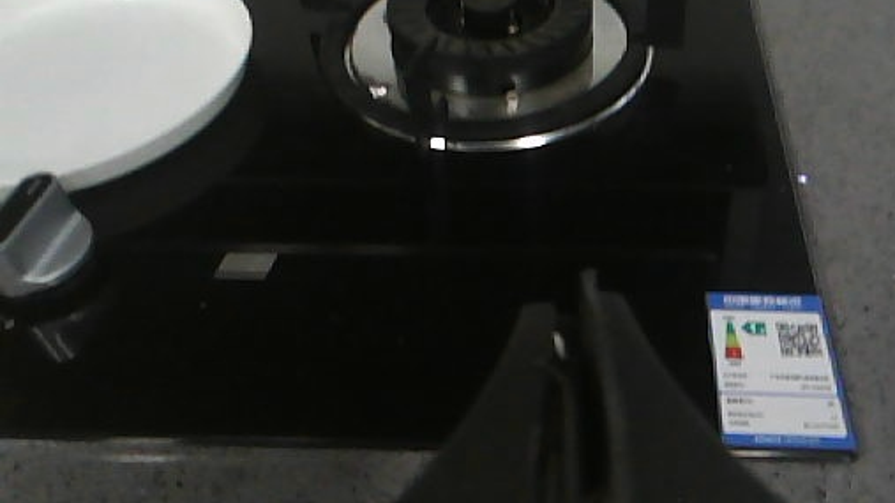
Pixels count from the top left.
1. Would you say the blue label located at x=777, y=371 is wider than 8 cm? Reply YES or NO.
NO
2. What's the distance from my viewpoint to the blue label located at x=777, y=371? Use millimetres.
327 mm
